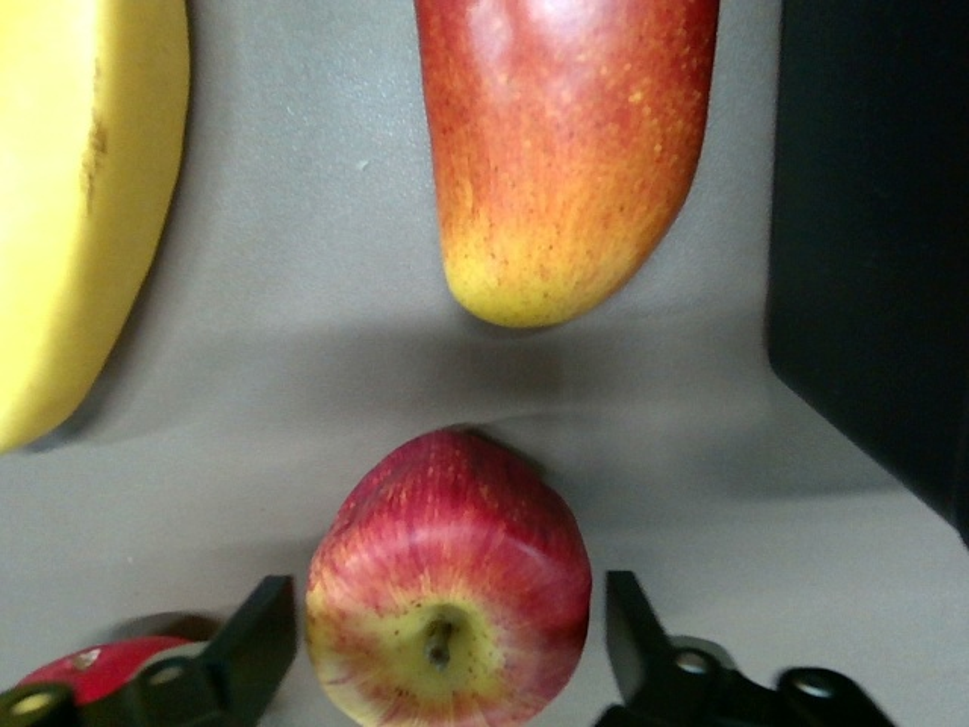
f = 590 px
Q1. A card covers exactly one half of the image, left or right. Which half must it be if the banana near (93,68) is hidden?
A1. left

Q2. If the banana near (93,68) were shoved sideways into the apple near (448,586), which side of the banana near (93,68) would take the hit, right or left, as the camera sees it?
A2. right

